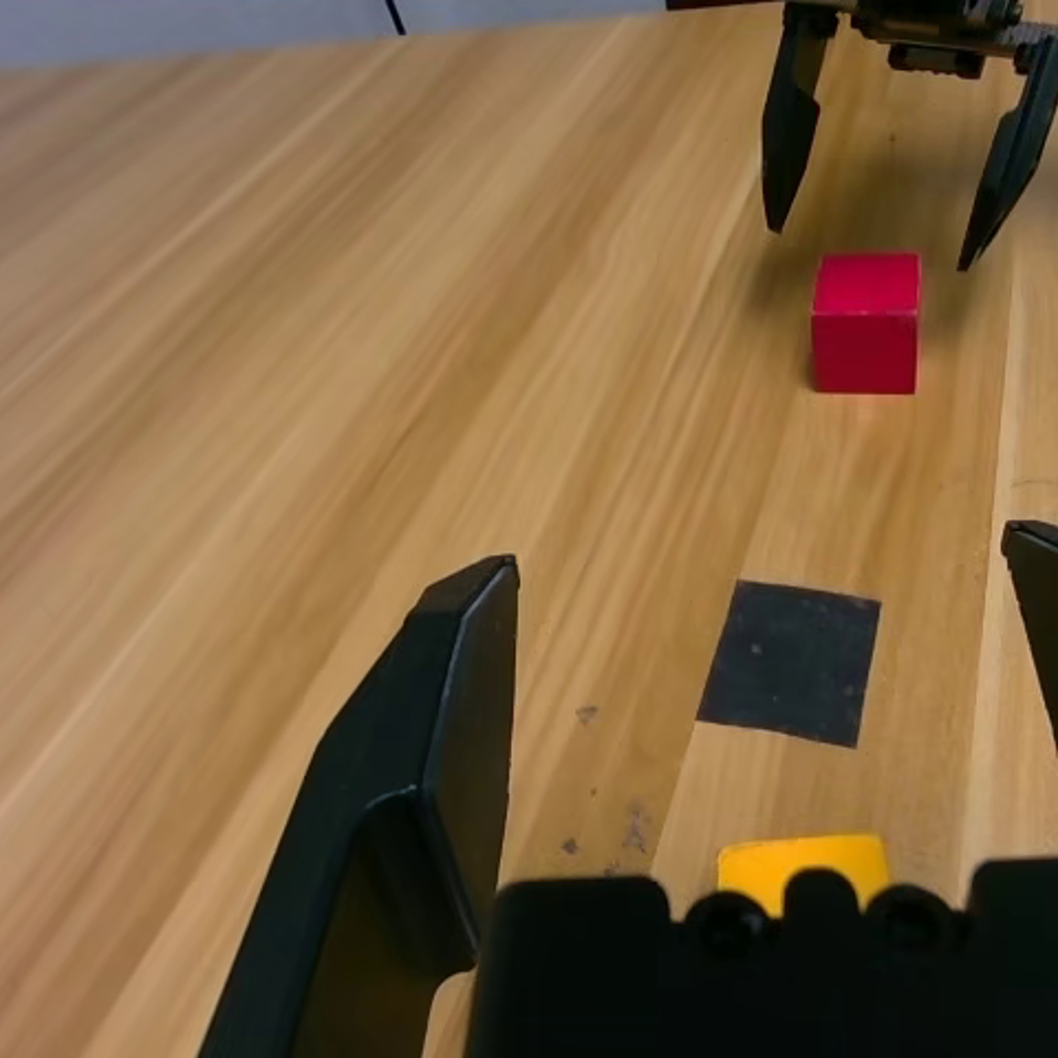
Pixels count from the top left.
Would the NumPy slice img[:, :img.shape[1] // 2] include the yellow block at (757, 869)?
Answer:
no
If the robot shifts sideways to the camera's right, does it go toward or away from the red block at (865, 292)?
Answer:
toward
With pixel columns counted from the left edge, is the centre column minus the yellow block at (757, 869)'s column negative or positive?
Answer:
negative
